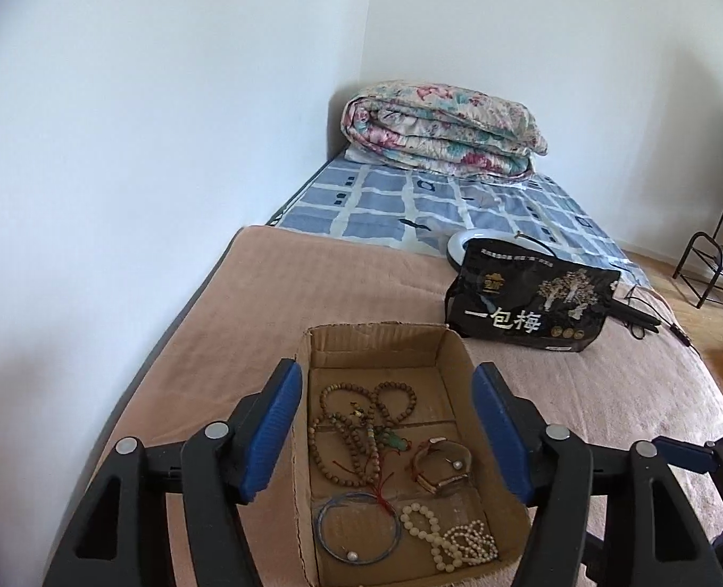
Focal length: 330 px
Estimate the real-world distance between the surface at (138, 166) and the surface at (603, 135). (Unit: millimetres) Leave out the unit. 1930
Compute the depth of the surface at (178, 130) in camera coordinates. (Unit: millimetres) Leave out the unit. 334
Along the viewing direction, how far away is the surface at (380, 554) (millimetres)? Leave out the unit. 210
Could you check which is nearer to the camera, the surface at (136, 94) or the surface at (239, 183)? surface at (136, 94)
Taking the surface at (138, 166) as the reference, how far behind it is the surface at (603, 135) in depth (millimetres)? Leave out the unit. 953
